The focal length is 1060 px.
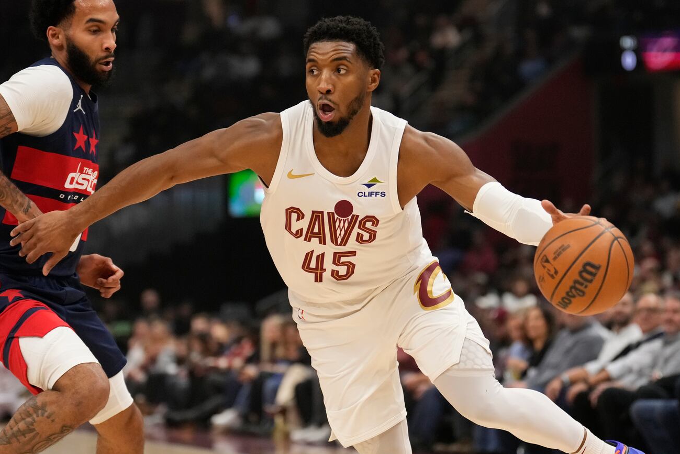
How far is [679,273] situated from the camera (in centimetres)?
1217

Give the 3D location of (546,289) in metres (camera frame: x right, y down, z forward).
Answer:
(0.80, 0.24, 4.14)

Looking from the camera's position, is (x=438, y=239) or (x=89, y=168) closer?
(x=89, y=168)

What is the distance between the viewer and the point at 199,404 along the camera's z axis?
513 inches

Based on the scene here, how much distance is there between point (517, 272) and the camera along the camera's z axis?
42.7ft

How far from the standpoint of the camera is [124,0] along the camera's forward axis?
2376 cm

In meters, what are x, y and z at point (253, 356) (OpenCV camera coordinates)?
(-1.04, 1.56, 12.86)

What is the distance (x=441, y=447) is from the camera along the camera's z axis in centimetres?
1007

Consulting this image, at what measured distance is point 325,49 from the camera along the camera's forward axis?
4280 mm

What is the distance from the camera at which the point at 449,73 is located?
1999 centimetres

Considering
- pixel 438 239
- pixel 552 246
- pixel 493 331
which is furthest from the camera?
pixel 438 239

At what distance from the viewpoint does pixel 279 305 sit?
54.1 feet

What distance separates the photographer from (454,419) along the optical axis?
980 cm

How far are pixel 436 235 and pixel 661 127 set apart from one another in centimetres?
574

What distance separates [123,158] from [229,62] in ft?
10.3

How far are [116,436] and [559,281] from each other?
204cm

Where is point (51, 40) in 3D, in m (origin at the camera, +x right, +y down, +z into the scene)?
(-1.25, -0.81, 4.63)

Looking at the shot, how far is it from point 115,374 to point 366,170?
1.41 metres

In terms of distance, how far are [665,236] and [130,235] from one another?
8.96 meters

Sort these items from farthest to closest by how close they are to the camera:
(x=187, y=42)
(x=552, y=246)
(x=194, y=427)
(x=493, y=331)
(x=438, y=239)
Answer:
(x=187, y=42) > (x=438, y=239) > (x=194, y=427) > (x=493, y=331) > (x=552, y=246)

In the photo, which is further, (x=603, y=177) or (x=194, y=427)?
(x=603, y=177)

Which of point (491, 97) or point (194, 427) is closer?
point (194, 427)

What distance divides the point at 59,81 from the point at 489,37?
643 inches
